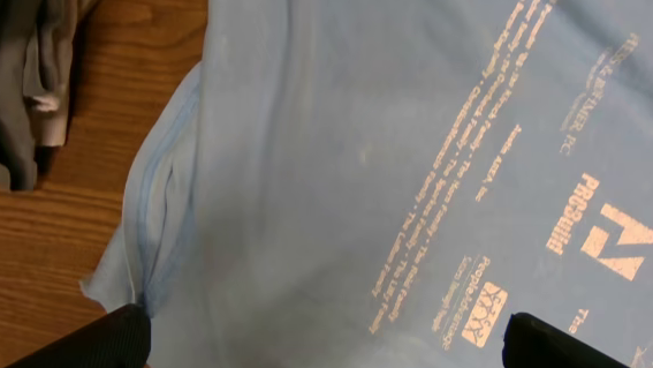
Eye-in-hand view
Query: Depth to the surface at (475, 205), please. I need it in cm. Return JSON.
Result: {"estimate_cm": 24.4}
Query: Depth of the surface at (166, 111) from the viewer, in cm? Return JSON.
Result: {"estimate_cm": 24.3}
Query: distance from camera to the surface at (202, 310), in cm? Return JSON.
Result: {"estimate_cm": 24.2}
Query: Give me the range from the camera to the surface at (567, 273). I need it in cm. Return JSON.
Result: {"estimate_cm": 24.4}
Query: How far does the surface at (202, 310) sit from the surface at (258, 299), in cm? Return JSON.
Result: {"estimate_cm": 3.8}
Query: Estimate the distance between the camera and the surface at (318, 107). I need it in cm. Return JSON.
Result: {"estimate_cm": 24.4}
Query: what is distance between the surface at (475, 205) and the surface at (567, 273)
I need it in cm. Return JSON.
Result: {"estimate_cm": 7.8}
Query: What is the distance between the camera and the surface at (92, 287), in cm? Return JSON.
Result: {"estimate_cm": 24.2}
